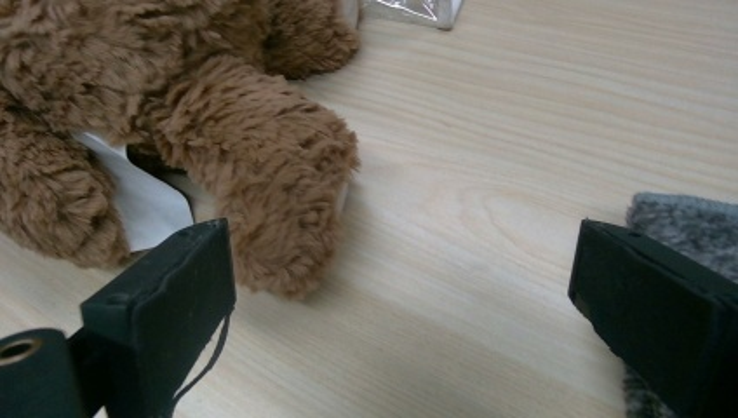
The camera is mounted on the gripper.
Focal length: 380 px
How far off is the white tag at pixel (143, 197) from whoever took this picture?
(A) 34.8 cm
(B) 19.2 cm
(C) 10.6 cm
(B) 19.2 cm
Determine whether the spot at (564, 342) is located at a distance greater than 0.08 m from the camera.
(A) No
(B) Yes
(B) Yes
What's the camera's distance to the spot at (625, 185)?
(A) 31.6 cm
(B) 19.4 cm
(B) 19.4 cm
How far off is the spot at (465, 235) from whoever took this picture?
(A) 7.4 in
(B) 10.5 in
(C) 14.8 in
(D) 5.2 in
(A) 7.4 in
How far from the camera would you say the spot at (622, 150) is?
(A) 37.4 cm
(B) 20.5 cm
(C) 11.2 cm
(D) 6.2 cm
(B) 20.5 cm
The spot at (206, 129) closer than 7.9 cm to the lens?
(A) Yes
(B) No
(B) No
